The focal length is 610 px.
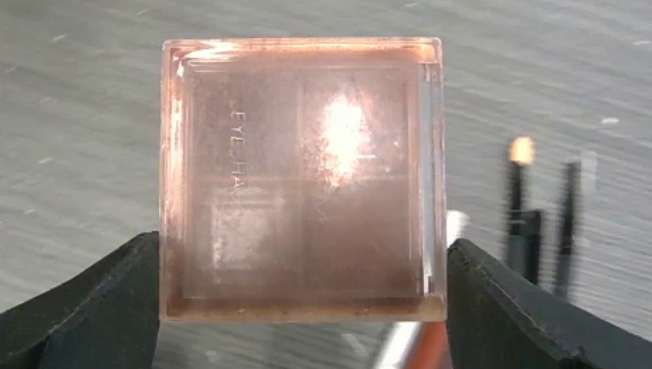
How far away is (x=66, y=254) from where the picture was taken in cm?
20.7

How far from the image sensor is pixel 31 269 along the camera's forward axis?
8.02 inches

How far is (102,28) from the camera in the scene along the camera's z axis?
232mm

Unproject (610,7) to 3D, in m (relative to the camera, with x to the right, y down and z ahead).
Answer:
(0.122, -0.076, 0.262)

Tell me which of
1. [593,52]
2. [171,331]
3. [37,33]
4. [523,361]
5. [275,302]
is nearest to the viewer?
[523,361]

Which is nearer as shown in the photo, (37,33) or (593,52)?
(37,33)

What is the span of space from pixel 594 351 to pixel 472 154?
16.2cm

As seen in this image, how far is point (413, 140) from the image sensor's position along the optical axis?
0.15 metres

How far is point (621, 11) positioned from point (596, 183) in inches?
3.18

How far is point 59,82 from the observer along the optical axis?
0.736ft

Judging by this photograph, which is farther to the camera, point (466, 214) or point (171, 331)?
point (466, 214)

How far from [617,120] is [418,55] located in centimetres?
13.5

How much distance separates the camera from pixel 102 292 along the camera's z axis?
105 millimetres

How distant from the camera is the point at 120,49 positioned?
23.0 cm

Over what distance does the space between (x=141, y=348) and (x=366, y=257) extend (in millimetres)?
54

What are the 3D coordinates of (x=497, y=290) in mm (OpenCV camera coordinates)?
(30, 19, 108)

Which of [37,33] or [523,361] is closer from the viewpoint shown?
[523,361]

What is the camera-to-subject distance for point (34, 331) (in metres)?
0.09

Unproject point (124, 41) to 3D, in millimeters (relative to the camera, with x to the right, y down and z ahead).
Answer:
(-77, -55, 232)

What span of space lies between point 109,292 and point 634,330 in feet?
0.64

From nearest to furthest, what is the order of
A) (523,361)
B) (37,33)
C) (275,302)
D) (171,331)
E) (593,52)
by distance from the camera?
(523,361) < (275,302) < (171,331) < (37,33) < (593,52)

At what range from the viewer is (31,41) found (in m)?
0.23

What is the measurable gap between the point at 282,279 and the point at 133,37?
13.6cm
